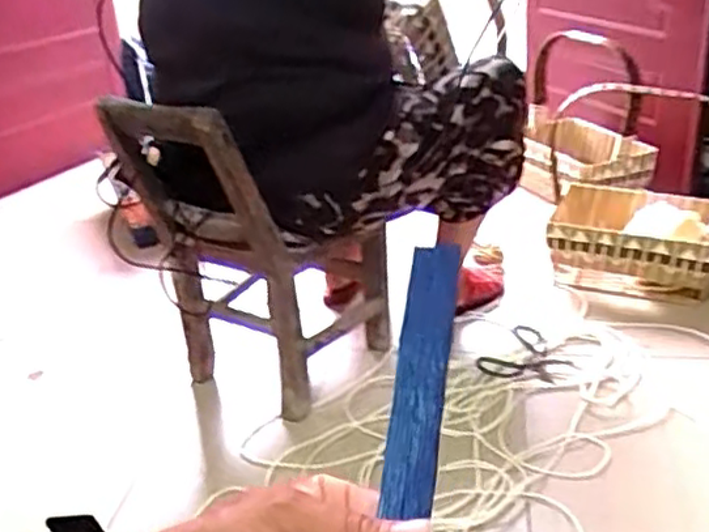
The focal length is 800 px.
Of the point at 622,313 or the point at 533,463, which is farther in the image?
the point at 622,313

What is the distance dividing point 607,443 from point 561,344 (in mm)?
262

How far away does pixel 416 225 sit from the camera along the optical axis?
1.421 m

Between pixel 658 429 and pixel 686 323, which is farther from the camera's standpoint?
pixel 686 323

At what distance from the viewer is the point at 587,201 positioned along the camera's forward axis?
171.1cm

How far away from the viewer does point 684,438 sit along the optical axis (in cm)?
134.6

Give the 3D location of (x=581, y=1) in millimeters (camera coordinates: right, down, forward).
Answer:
(766, -891, 2660)

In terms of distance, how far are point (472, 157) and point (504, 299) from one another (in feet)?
1.265

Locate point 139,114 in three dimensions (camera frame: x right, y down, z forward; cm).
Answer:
(-29.9, -21.1, 111.0)

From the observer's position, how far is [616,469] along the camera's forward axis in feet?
4.112

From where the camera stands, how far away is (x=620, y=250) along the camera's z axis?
158.4 cm

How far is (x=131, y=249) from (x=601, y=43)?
4.177ft

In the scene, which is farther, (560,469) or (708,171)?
(708,171)

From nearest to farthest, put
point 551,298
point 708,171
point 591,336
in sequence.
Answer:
point 591,336
point 551,298
point 708,171

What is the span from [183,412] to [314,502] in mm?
2019

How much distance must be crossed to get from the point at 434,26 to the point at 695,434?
2.769ft

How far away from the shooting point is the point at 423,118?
4.313 feet

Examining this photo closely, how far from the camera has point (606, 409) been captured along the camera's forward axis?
1.336m

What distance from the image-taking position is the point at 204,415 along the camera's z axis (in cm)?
150.0

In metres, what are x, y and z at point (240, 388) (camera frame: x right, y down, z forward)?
(-0.256, 0.275, 1.790)

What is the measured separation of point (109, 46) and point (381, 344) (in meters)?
1.337

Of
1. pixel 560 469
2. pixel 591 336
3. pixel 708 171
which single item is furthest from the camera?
pixel 708 171

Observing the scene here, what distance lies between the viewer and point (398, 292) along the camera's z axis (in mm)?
1462
